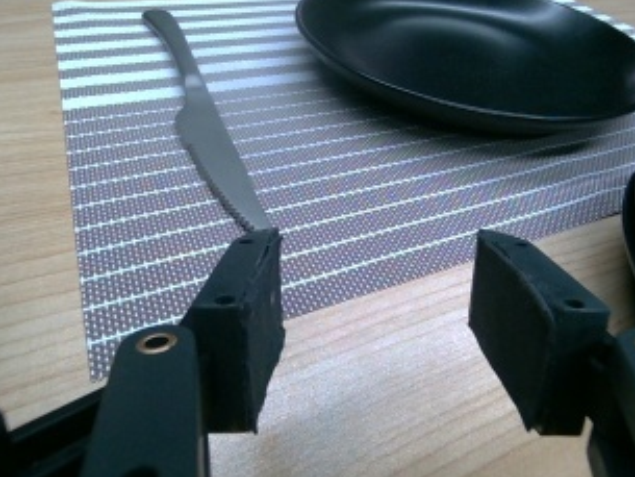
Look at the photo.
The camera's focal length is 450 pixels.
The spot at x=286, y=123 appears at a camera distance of 0.225m.
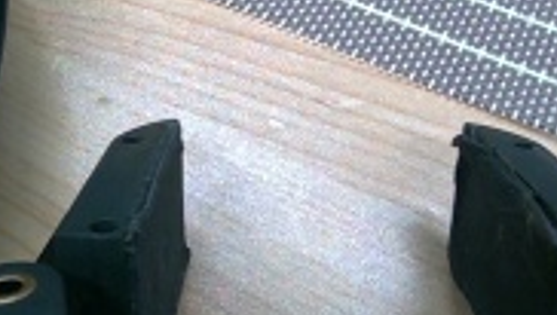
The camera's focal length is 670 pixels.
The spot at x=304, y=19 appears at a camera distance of 0.135m.
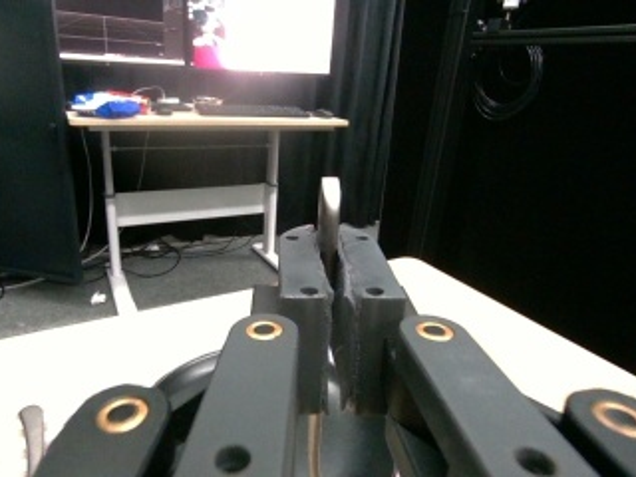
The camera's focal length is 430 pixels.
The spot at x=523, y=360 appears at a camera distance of 0.509m.
